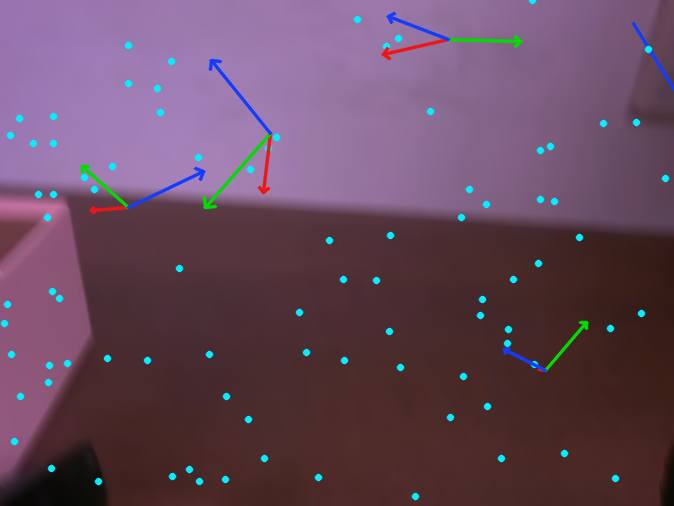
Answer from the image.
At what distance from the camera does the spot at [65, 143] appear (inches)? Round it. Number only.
24
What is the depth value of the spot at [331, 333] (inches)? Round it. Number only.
16
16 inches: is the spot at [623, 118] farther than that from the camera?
yes
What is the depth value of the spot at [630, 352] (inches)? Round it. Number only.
16
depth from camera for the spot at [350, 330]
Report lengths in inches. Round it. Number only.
17
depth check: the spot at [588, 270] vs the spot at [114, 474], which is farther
spot at [588, 270]
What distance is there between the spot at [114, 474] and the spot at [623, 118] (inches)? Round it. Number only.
23
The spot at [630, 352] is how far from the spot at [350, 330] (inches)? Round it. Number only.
9
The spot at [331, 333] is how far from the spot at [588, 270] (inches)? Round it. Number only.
11
